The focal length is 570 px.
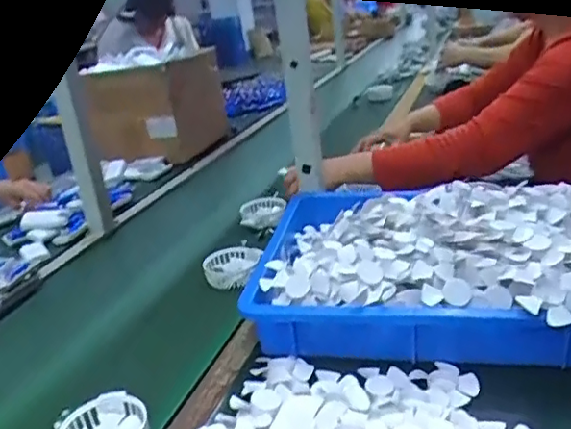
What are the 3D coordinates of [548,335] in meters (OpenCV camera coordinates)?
(0.277, 0.127, 0.600)

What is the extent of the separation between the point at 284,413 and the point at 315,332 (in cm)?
12.1

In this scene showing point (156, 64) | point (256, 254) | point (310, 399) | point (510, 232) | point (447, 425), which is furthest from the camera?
point (156, 64)

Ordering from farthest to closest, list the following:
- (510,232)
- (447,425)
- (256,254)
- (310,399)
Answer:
(256,254)
(510,232)
(310,399)
(447,425)

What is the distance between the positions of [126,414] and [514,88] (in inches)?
32.68

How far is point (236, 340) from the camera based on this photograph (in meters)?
0.748

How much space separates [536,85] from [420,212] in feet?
1.054

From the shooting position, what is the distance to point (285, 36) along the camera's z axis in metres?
0.889

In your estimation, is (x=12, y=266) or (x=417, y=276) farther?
(x=12, y=266)

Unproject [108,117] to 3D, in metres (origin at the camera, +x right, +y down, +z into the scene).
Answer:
(-0.479, -0.261, 1.535)

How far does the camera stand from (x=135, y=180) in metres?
1.381

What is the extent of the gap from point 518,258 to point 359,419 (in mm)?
265

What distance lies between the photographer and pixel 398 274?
0.710 m

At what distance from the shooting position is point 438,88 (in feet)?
6.185

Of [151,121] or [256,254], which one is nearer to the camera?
[256,254]

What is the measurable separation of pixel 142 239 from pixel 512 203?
2.758 feet

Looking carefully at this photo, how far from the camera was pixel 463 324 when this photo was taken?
623 mm

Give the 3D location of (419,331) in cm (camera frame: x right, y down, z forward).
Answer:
(15.0, 13.1, 63.7)

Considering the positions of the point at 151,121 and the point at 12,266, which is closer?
the point at 12,266

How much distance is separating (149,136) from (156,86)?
135 millimetres

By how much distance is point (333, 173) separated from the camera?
117.2 cm

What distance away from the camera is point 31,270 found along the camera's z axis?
0.940 metres

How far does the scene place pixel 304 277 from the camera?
2.241 ft
